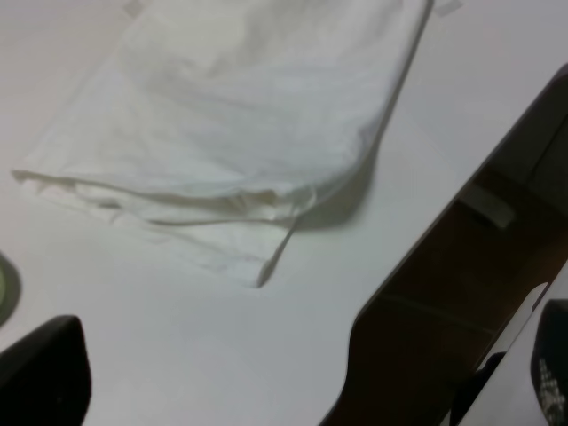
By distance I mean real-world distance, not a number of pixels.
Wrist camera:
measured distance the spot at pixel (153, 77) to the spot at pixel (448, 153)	23.7 centimetres
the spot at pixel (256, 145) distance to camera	40.9 centimetres
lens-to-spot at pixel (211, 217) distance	36.6 centimetres
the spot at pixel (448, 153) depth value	41.8 centimetres
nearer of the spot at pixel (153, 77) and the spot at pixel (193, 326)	the spot at pixel (193, 326)
